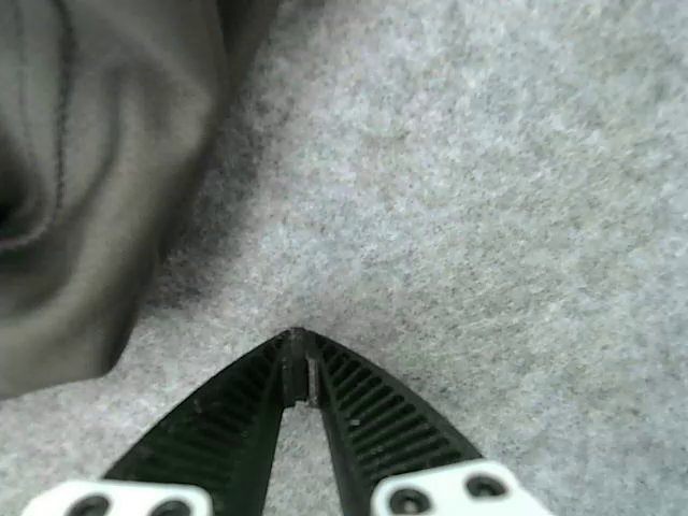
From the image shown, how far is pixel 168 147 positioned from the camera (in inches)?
3.19

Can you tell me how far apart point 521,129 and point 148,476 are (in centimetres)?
10.0

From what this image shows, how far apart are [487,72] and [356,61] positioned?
2.8 cm

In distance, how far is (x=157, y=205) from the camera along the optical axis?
8.4cm

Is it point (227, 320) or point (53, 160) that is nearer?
point (53, 160)

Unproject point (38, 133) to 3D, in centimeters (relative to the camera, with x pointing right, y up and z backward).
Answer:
(-5.1, 2.1, -8.6)

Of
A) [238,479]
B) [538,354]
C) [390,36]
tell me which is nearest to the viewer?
[238,479]

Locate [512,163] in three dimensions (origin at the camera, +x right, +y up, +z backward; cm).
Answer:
(4.1, 2.0, -11.2)

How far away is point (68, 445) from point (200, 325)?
4.9cm

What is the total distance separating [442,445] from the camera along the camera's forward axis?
85 millimetres

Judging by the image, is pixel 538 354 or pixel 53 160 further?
pixel 538 354

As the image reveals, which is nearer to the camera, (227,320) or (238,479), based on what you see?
(238,479)

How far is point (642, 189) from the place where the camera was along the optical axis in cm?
11.4

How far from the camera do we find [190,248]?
0.114m

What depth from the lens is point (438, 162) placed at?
111 millimetres

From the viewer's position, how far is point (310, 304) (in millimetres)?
119

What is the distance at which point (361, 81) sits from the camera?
0.106 metres

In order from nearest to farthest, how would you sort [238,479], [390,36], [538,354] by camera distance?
[238,479] < [390,36] < [538,354]

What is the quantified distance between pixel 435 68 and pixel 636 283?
0.235 feet

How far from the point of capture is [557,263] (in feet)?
0.387

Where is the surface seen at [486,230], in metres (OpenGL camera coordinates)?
(0.036, 0.005, -0.115)

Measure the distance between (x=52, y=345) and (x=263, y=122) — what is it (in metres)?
0.060

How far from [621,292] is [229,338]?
3.81 inches
